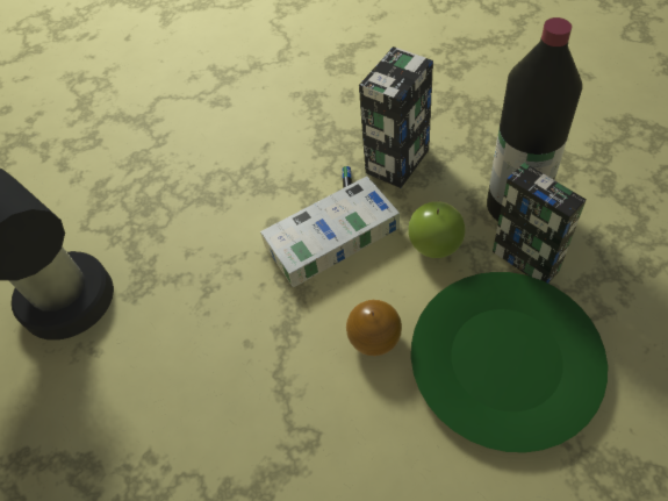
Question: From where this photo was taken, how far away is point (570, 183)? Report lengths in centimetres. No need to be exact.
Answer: 92 centimeters.

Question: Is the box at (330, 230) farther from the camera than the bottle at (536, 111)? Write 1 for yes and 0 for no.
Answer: 1

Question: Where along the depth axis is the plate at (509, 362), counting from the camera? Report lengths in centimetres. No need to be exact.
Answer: Estimated at 77 centimeters.

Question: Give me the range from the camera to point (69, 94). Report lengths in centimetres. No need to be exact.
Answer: Roughly 114 centimeters from the viewpoint.

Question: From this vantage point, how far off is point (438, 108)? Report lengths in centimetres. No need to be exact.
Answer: Somewhere near 104 centimeters.

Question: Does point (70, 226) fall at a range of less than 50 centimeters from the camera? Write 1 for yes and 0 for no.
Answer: 0

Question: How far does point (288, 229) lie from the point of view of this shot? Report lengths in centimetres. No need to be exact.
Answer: Estimated at 88 centimeters.

